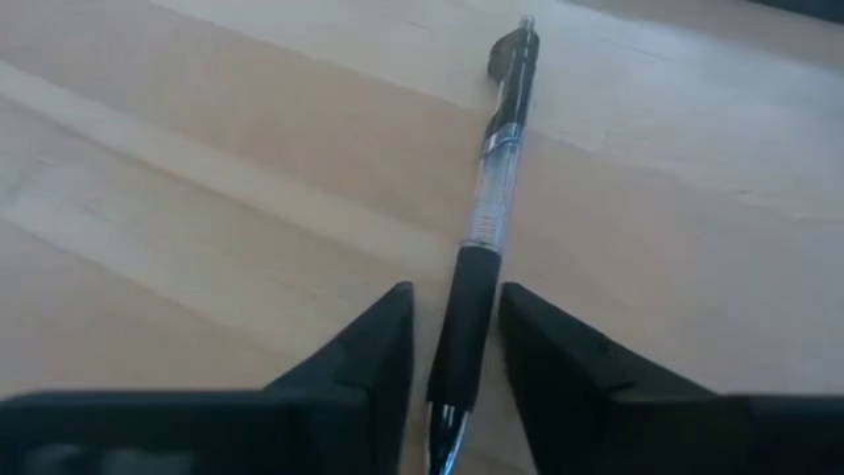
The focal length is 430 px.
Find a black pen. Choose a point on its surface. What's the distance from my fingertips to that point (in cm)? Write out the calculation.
Where the fingertips would meet: pixel (461, 309), depth ≈ 10.9 cm
Black pen: pixel (511, 66), depth ≈ 13.6 cm
Ahead = object depth − fingertip depth = 13.6 − 10.9 = 2.7 cm
Right of the fingertips ≈ 1.9 cm
Down from the fingertips ≈ -7.3 cm
Distance = √(ahead² + right² + down²) = √(2.7² + 1.9² + (-7.3)²) = 8.0 cm
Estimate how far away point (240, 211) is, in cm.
11.9
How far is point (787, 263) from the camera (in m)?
0.12
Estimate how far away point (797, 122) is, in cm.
13.9
